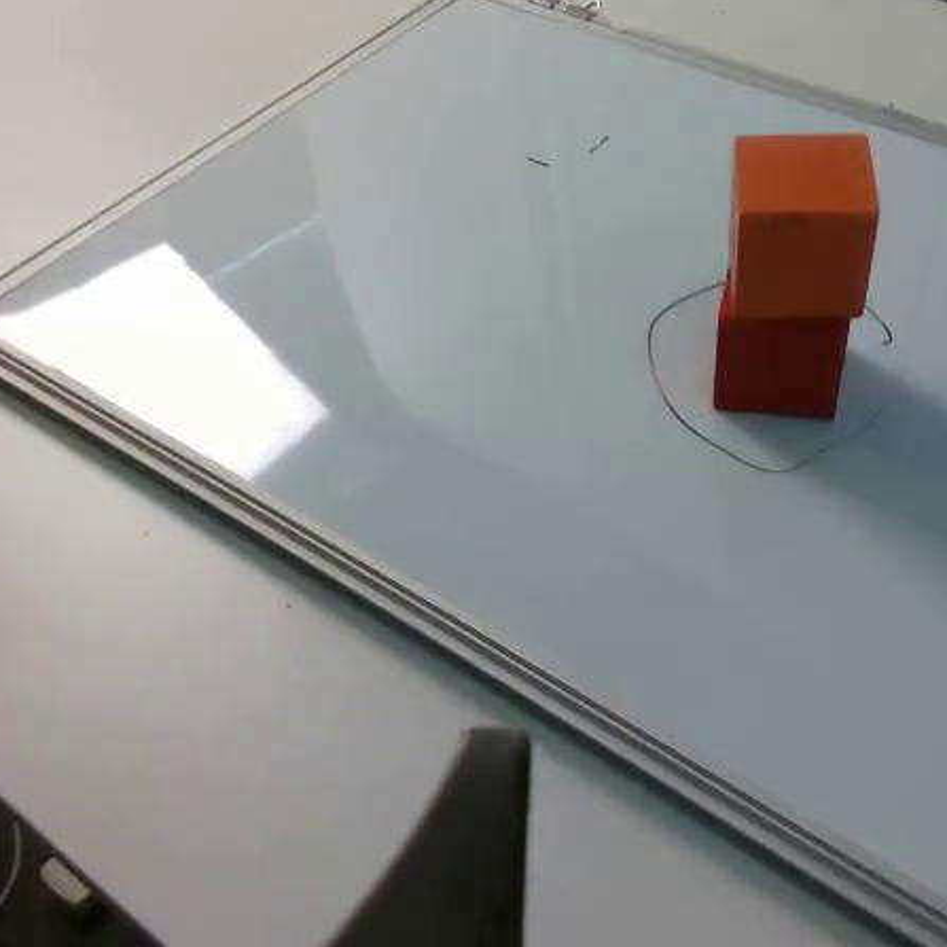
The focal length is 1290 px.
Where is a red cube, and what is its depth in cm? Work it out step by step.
Pixel: (782, 356)
Edge pixels: (717, 347), (844, 359)
Size in pixels = √((844 − 717)² + (359 − 347)²) = 128 px
Physical size ≈ 4.9 cm
Depth = focal length × physical size / size in pixels = 1290 × 4.9 / 128 = 49.4 cm
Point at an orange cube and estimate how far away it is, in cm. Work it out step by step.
Pixel: (803, 223)
Edge pixels: (805, 136), (805, 318)
Size in pixels = 318 − 136 = 182 px
Physical size ≈ 6.8 cm
Depth = focal length × physical size / size in pixels = 1290 × 6.8 / 182 = 48.2 cm
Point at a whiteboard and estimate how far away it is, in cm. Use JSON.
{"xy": [397, 397], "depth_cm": 55.3}
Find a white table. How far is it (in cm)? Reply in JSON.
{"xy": [79, 630], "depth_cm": 48.6}
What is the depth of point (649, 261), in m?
0.606
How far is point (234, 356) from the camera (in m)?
0.577
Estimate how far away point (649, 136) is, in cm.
67.9
